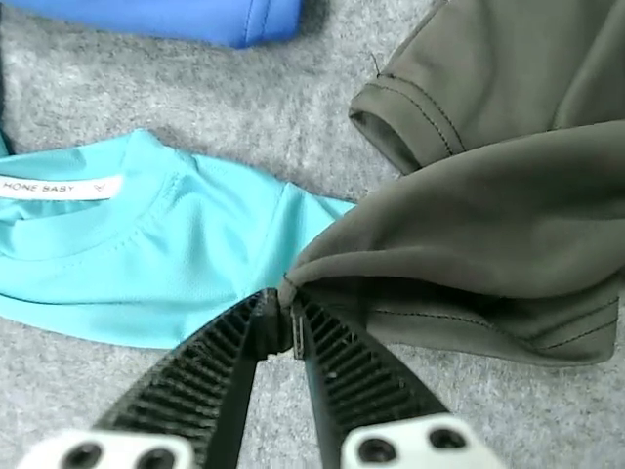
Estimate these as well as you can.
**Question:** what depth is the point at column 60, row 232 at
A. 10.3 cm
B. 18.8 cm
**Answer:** B

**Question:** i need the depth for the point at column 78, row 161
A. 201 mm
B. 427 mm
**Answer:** A

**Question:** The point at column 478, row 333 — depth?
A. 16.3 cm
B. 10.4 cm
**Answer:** A

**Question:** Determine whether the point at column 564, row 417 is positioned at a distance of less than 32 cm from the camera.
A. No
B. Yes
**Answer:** B

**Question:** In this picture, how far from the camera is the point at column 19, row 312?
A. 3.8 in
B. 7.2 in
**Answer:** B

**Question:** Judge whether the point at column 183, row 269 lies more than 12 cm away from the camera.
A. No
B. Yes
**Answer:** B

